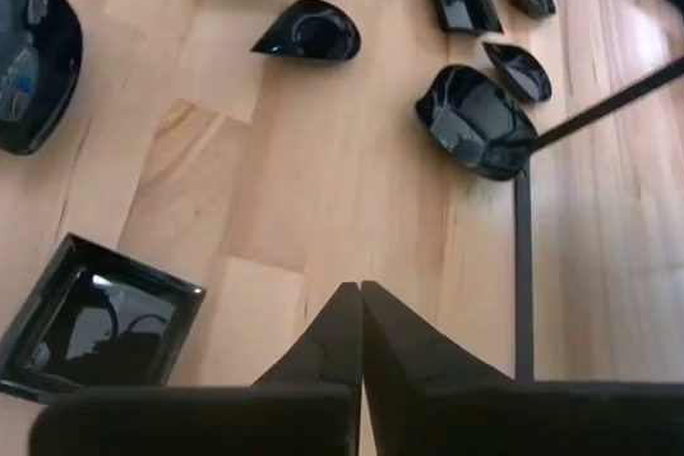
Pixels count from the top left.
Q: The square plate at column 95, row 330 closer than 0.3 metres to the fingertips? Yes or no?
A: Yes.
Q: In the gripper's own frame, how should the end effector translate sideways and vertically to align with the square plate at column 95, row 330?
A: 0.106 metres to the left and 0.045 metres down.
